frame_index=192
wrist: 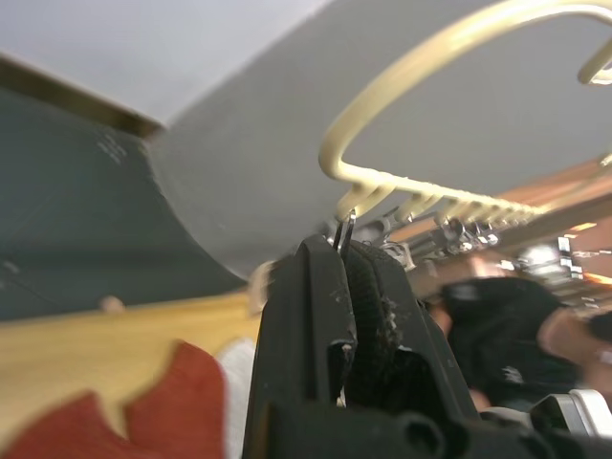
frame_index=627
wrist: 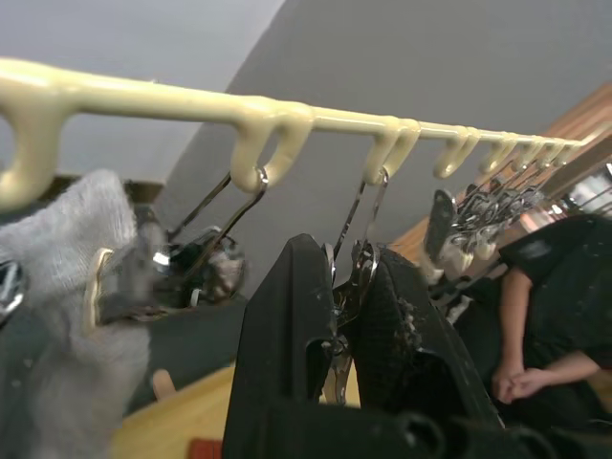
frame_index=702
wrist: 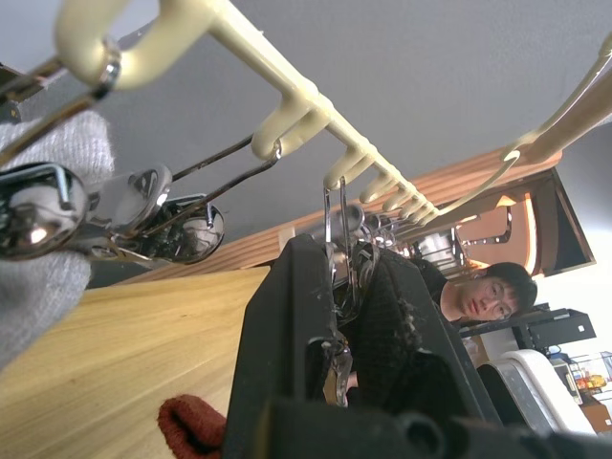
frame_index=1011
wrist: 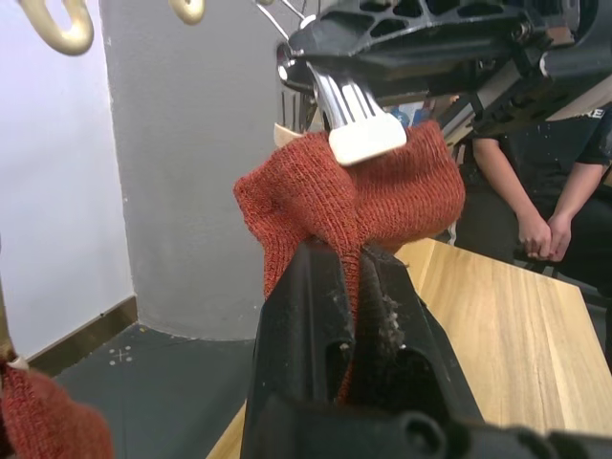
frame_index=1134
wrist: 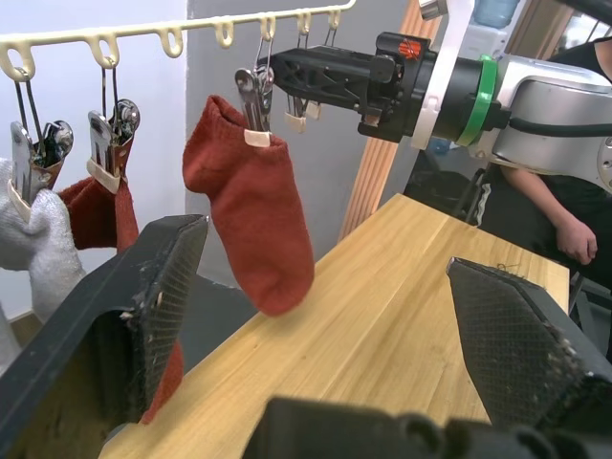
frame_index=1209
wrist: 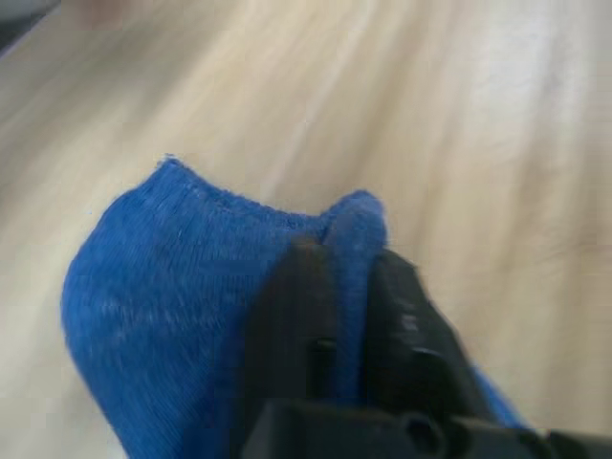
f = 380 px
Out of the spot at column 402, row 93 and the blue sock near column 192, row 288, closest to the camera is the blue sock near column 192, row 288.
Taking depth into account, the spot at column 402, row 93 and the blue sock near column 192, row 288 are 0.113 m apart.
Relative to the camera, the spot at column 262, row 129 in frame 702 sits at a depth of 0.104 m.
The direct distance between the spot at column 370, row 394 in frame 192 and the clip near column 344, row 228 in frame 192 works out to 0.040 m.
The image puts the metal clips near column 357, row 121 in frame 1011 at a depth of 0.099 m.
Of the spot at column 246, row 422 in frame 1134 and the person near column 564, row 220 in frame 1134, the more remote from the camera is the person near column 564, row 220 in frame 1134.
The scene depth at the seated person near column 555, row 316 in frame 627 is 0.884 m.
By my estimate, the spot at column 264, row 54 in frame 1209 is 0.163 m from the camera.
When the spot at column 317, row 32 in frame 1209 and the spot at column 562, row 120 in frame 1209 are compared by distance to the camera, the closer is the spot at column 562, row 120 in frame 1209.
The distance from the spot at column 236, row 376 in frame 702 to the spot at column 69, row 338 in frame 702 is 0.279 m.
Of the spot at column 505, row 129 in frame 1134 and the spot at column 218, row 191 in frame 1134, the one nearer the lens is the spot at column 505, row 129 in frame 1134.
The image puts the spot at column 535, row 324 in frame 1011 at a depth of 0.413 m.
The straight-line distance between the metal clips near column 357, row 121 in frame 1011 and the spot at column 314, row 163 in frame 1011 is 0.018 m.
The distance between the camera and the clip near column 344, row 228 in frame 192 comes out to 0.093 m.
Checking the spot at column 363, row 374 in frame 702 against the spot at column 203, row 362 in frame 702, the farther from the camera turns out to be the spot at column 203, row 362 in frame 702.
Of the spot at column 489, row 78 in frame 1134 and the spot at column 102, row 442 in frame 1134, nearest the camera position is the spot at column 102, row 442 in frame 1134.
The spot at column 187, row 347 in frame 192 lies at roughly 0.315 m from the camera.
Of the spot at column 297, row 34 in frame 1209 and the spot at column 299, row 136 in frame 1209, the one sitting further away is the spot at column 297, row 34 in frame 1209.
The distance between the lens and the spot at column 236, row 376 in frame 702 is 0.062 m.
